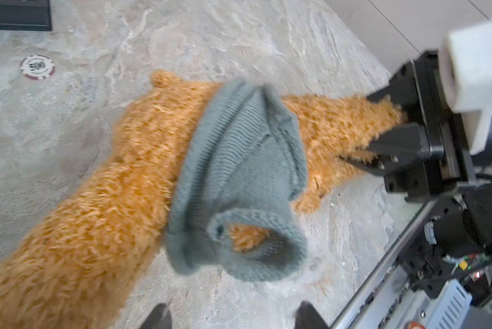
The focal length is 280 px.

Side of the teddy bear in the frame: left.
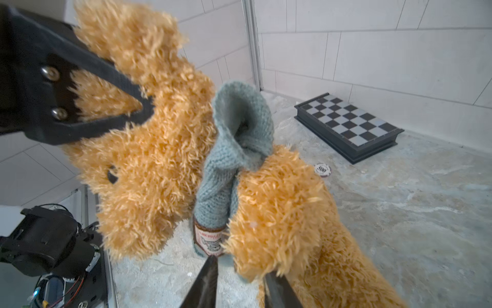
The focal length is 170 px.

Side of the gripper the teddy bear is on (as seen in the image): left
